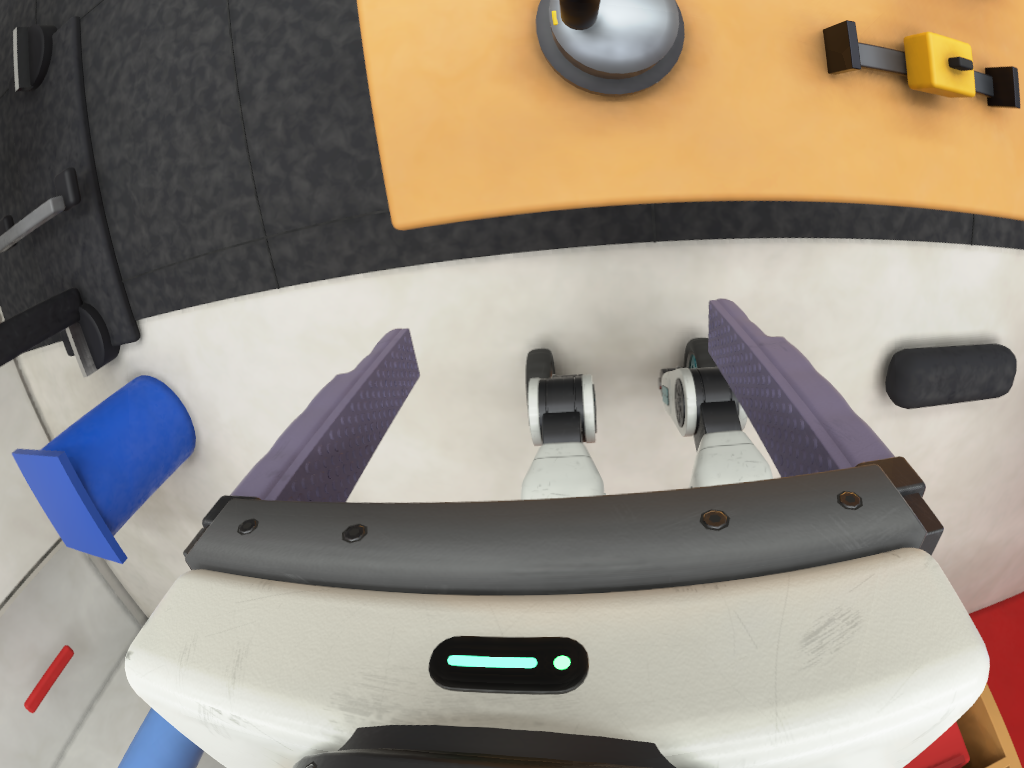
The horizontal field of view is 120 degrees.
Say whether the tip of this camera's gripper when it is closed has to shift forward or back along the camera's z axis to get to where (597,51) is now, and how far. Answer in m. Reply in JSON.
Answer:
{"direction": "forward", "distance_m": 0.034}

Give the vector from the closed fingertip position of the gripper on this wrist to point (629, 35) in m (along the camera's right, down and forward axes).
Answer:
(0.049, -0.187, 0.026)

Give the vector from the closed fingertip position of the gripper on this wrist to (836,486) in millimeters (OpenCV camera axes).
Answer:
(34, 37, -138)

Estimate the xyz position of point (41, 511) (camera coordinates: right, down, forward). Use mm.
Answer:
(-2443, 662, 1633)

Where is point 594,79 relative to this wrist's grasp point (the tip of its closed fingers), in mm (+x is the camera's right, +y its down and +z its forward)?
(34, -179, 67)

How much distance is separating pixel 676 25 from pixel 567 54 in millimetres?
71

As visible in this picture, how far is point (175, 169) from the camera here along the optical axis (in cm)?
109.9

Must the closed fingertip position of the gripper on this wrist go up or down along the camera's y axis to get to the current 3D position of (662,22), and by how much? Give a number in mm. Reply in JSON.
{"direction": "up", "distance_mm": 196}

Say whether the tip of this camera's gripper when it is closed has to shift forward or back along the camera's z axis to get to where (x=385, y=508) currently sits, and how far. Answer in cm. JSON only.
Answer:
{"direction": "back", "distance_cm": 12.4}

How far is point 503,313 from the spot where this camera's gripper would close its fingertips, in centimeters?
102.6

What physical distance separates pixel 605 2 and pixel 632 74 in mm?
50

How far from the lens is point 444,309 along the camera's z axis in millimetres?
1232

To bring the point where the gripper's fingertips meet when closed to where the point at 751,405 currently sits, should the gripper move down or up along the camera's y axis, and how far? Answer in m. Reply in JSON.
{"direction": "down", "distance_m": 0.027}

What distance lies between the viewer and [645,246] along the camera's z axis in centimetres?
110.0

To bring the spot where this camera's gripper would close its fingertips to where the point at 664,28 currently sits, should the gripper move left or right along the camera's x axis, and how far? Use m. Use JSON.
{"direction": "right", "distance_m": 0.071}

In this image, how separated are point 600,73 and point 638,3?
0.053m

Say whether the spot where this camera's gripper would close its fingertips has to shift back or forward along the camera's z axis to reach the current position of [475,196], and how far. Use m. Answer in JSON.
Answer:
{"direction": "forward", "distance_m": 0.131}

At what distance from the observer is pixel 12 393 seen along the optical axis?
5.011ft

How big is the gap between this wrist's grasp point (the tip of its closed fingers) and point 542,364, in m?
0.900

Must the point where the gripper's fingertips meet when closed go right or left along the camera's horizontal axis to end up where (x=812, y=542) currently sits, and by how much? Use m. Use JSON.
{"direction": "right", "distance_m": 0.024}
